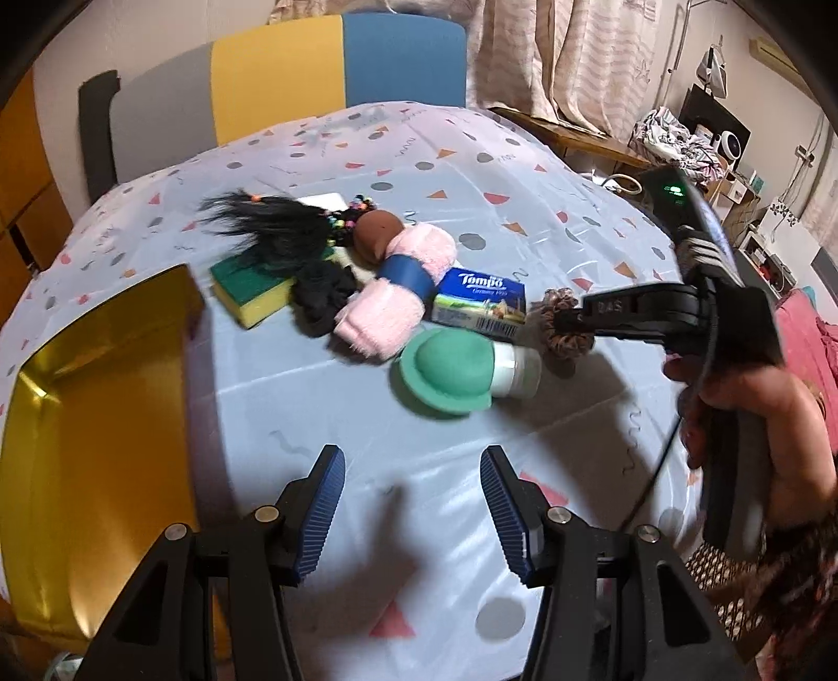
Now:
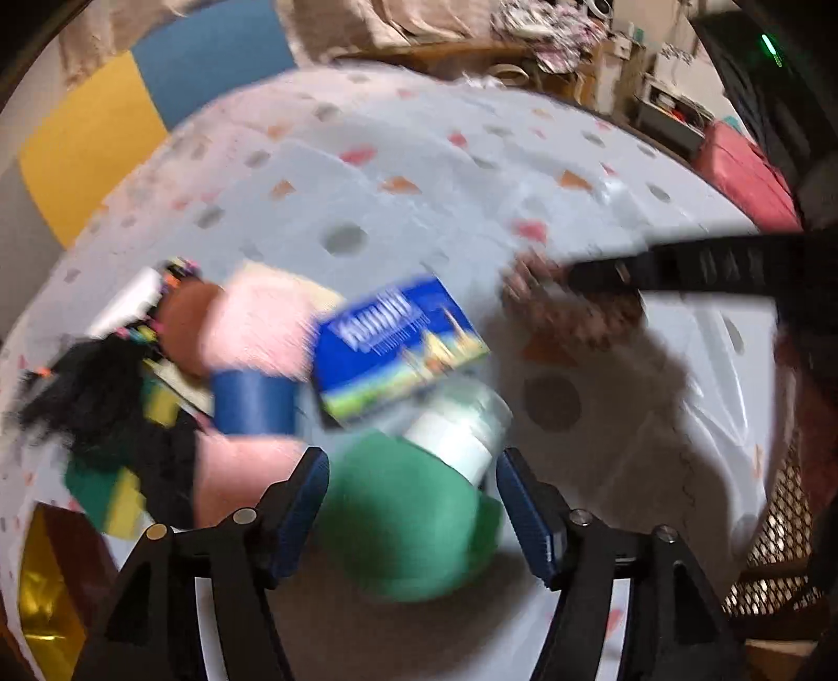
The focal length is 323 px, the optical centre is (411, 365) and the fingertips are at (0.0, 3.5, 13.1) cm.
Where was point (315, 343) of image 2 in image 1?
[447, 272]
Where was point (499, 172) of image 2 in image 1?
[579, 246]
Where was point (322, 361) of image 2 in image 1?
[445, 281]
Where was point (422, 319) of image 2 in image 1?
[504, 293]
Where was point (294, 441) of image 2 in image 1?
[420, 305]
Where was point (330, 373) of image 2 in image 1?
[447, 288]
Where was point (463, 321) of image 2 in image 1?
[523, 305]
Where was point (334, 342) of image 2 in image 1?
[456, 277]
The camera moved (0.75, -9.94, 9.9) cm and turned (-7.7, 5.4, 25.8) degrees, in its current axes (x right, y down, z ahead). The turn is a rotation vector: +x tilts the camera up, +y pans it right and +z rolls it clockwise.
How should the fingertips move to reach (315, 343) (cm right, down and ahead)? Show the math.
Same point in image 1: (447, 272)
Lens distortion: small
With the camera's turn undone = (447, 272) rotated by (7.7, -5.4, -25.8) degrees = (362, 224)
Shift in y = 224 - 343 = -119 px
Pixels from centre = 224 - 365 = -141 px
Depth = (focal length · move down - pixels from centre · move ahead) / shift = (323 · (-9.94) - (-141) · 9.9) / (-119) = (-3210.62 - (-1395.9)) / (-119) = -1814.72 / (-119) = 15.2 cm
Right of the camera ≈ -4.7 cm
Down from the camera ≈ -1.1 cm
Offset = (right, down, depth) - fingertips = (-4.7, -1.1, 15.2) - (0.0, 3.5, 13.1) = (-4.7, -4.6, 2.1) cm
Would the fingertips close on that exact spot? no
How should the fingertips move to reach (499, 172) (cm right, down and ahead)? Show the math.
Same point in image 1: (579, 246)
Lens distortion: too large to triangulate
Depth by eye ≈ 22.5 cm
Right of the camera ≈ 7.3 cm
Down from the camera ≈ -16.0 cm
Offset = (right, down, depth) - fingertips = (7.3, -16.0, 22.5) - (0.0, 3.5, 13.1) = (7.3, -19.5, 9.4) cm
Would the fingertips close on that exact spot? no
